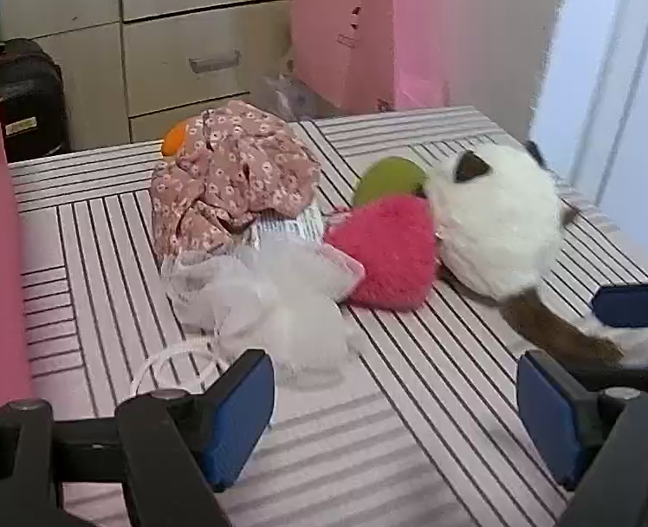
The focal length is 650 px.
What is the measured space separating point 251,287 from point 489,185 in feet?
0.44

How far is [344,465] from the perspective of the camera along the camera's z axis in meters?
0.26

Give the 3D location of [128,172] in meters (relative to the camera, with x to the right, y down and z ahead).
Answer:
(-0.132, -0.059, 0.418)

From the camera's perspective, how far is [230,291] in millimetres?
279

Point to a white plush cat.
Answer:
[498, 232]

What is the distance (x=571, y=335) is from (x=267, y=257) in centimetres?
15.7

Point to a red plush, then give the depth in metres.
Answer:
[385, 254], 0.318 metres

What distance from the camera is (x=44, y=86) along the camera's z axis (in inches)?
32.94

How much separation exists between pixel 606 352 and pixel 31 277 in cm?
30.7

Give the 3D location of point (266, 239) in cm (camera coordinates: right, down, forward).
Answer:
(-3.0, -1.2, 34.1)

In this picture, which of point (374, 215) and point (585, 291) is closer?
point (374, 215)

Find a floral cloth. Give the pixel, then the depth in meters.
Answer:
[234, 189], 0.339 meters

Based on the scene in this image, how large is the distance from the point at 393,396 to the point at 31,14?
95.3cm

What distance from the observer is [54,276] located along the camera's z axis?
1.098ft

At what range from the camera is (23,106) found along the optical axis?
820mm

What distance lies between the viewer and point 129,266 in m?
0.35

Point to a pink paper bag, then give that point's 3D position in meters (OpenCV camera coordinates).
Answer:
(359,24), at (0.046, -0.326, 0.844)

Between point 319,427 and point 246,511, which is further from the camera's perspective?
point 319,427

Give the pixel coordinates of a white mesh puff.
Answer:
(277, 310)

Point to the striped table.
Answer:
(381, 440)

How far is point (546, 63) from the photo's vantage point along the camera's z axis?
2.156 ft

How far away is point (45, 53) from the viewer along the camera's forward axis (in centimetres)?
90.3

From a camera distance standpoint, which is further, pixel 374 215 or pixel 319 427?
pixel 374 215
